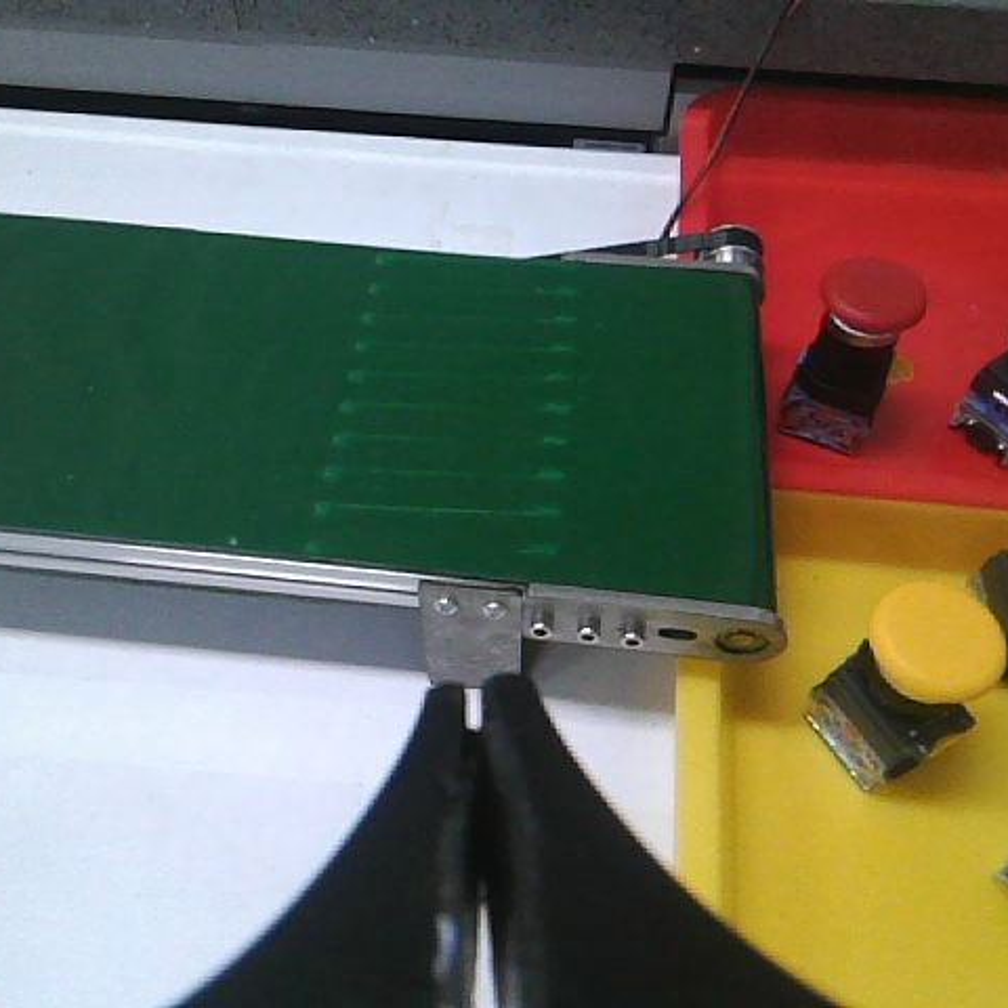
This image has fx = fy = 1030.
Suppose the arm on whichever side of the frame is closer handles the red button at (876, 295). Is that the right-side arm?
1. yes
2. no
1. yes
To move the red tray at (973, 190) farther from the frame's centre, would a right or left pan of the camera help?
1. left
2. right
1. left
